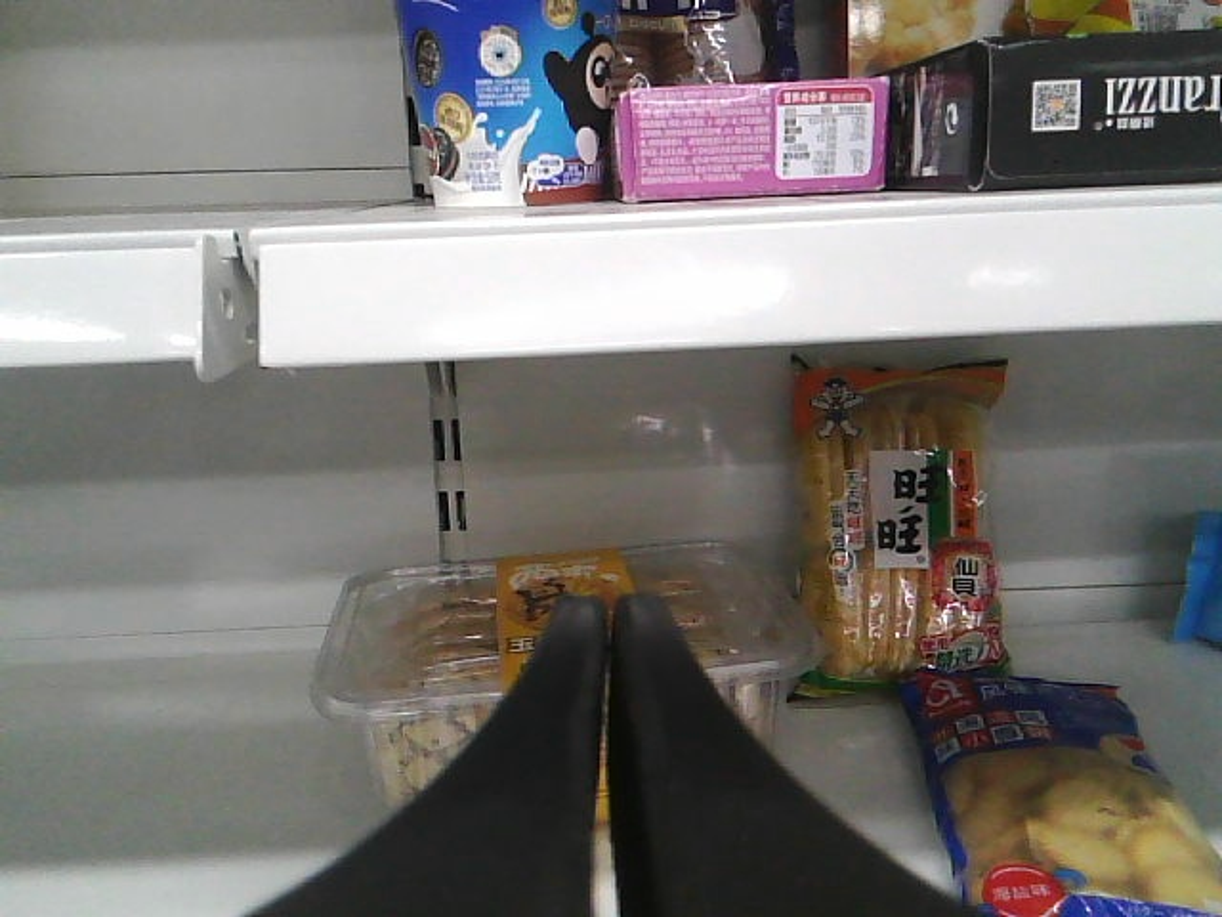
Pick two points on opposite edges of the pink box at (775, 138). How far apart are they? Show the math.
Actual size: about 8.8 cm
Edge pixels: (615, 145), (886, 134)
Apparent size = sqrt((886 - 615)^2 + (145 - 134)^2) = 271 px
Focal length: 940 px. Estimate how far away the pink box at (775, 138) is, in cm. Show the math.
Depth = focal length * actual size / apparent size = 940 * 8.8 / 271 = 30.5 cm
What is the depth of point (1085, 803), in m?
0.417
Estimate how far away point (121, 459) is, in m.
0.616
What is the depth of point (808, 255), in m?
0.220
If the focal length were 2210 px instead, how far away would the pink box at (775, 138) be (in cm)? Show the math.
Depth = focal length * actual size / apparent size = 2210 * 8.8 / 271 = 71.8 cm
